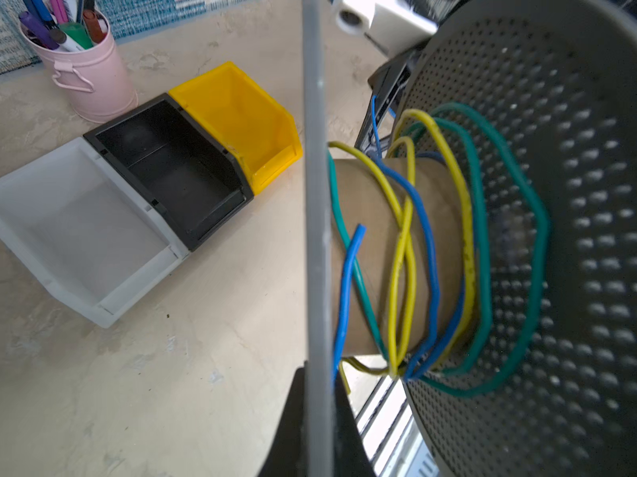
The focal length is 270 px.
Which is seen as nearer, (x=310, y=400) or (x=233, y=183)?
(x=310, y=400)

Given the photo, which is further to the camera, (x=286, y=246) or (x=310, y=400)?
(x=286, y=246)

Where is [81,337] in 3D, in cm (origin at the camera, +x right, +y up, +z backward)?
(-28.8, -11.2, -33.2)

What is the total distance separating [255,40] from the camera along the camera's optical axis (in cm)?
58.4

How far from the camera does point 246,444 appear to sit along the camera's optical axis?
34.0cm

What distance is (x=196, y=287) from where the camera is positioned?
383 millimetres

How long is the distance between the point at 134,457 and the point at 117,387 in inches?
2.93

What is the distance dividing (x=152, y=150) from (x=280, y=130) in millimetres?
207

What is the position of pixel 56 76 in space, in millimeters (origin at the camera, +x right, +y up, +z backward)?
(-341, 199, -344)

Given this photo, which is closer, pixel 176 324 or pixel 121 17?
pixel 176 324

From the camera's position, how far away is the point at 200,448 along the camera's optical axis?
0.33 meters

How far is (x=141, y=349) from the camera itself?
344 mm

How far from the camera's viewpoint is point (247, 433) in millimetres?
344

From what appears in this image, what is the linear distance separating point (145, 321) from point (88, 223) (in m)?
0.15

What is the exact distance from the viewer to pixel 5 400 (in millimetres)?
297

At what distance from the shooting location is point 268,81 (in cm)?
55.3

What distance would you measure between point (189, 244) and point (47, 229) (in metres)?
0.19
